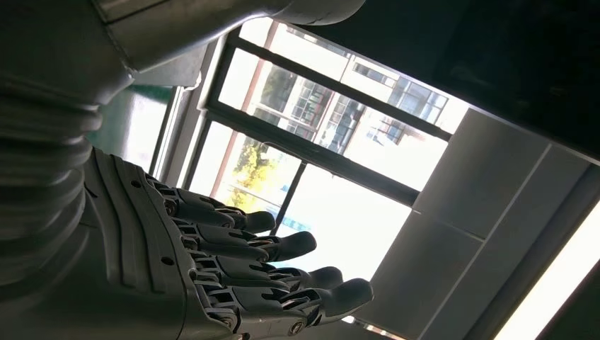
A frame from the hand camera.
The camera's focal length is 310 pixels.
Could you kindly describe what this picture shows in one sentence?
The picture shows a grey mechanical hand and a ribbed sleeve-like part in a dim interior, with grey panels on the right and a dark-framed window looking out onto a sunlit building and some yellow-green foliage.
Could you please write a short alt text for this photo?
A grey robotic hand with jointed fingers in front of a bright window, seen at a tilted angle.
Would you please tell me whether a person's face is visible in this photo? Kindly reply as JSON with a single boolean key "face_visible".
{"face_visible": false}
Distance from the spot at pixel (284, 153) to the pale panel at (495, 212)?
1.96 m.
